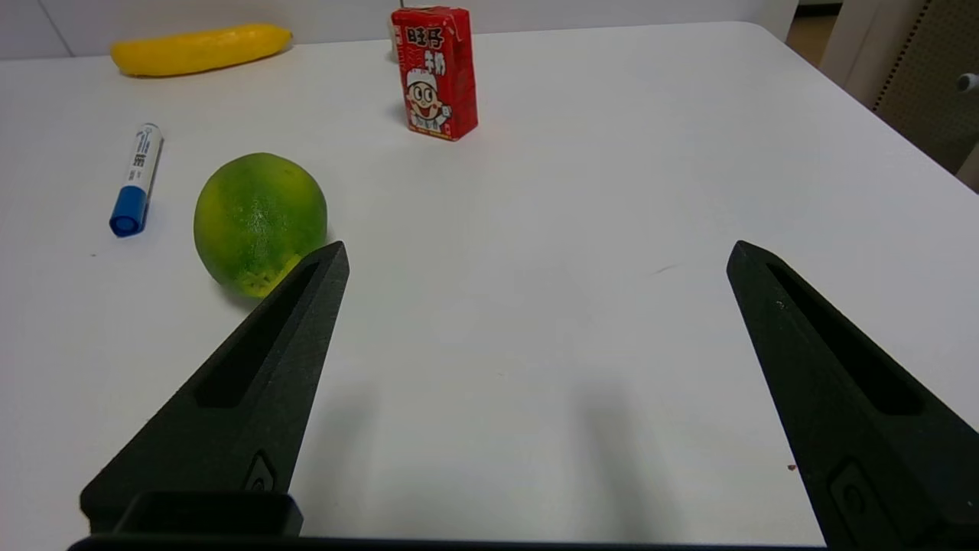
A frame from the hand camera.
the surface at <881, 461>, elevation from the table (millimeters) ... 119
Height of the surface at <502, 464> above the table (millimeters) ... 0
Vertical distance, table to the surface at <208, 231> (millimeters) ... 49
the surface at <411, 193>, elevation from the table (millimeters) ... 0
